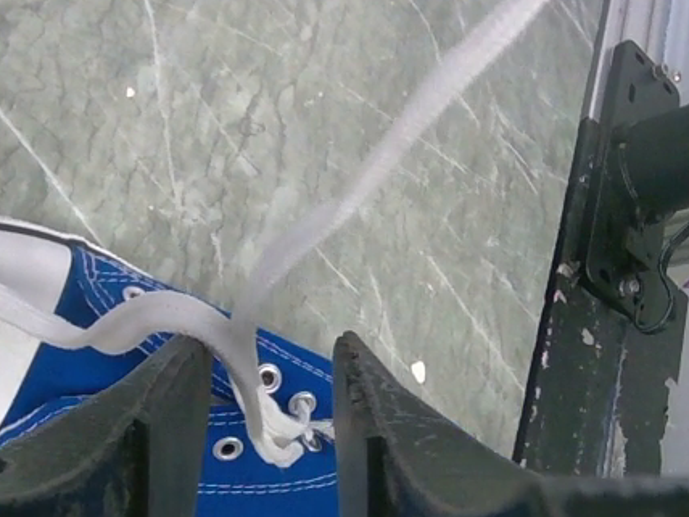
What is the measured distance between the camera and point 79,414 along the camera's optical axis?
95 mm

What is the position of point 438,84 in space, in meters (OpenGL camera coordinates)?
(0.050, 0.092, -0.374)

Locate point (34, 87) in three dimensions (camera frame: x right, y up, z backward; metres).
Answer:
(-0.116, 0.064, -0.253)

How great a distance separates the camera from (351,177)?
33.6cm

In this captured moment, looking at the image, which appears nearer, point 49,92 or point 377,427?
point 377,427

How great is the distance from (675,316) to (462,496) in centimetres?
44.9

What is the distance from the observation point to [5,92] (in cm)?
24.6

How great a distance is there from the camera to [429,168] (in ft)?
1.212

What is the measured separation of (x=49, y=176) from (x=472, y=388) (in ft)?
0.737

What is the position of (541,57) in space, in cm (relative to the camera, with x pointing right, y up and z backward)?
(12.5, 12.8, -45.3)

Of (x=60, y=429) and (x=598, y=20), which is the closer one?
(x=60, y=429)

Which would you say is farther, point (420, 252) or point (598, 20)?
point (598, 20)

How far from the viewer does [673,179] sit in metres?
0.428

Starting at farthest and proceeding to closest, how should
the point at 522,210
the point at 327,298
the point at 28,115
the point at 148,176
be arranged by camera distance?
the point at 522,210
the point at 327,298
the point at 148,176
the point at 28,115

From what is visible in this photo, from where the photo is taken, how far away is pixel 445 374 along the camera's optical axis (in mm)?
346

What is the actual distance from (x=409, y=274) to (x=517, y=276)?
0.080 m

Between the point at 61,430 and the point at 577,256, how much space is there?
38.0cm

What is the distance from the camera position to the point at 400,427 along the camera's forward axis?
0.094m

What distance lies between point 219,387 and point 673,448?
0.339 m

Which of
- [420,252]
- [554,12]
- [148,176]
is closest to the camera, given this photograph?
[148,176]

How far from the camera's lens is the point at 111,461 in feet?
0.282

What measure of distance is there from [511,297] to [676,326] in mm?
156

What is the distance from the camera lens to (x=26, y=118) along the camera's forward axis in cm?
24.9
